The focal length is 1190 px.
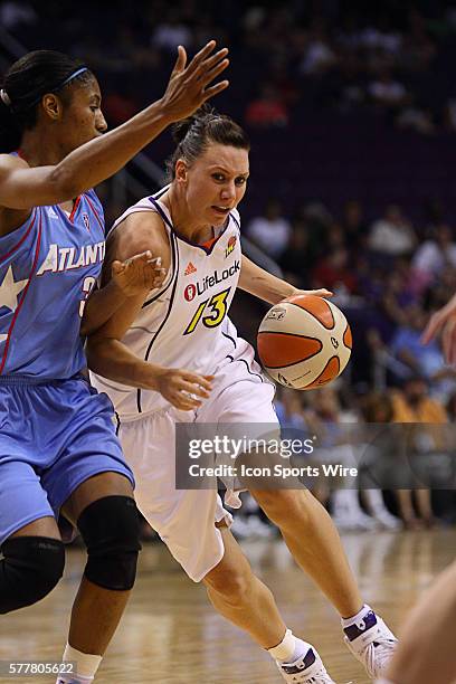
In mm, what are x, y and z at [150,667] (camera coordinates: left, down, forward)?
(319, 1339, 4875)

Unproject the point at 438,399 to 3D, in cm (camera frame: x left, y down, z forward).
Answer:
(-222, 61, 1249)

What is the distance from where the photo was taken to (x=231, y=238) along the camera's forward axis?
4.51 m

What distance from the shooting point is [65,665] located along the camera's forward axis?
3600 mm

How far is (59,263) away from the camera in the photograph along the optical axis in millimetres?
3635

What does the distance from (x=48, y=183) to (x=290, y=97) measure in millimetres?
13408

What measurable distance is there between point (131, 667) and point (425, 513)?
25.7ft

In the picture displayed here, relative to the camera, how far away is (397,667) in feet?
7.34

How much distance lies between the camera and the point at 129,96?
13938 millimetres

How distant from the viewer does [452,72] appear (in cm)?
1780

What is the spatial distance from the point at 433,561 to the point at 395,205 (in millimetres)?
7367

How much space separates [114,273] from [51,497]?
0.73 meters

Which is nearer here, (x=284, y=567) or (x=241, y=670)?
(x=241, y=670)

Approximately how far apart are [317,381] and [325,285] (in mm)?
8401

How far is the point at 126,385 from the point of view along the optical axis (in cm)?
377

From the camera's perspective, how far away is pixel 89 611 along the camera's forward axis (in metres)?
3.50

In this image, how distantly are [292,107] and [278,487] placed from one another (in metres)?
12.7

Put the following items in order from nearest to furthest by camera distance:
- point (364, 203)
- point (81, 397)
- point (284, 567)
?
point (81, 397)
point (284, 567)
point (364, 203)

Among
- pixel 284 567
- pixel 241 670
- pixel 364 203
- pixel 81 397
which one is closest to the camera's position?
pixel 81 397

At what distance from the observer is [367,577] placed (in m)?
8.01

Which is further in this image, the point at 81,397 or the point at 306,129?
the point at 306,129

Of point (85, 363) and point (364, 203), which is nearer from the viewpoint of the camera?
point (85, 363)

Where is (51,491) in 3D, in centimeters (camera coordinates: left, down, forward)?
(52, 44, 352)
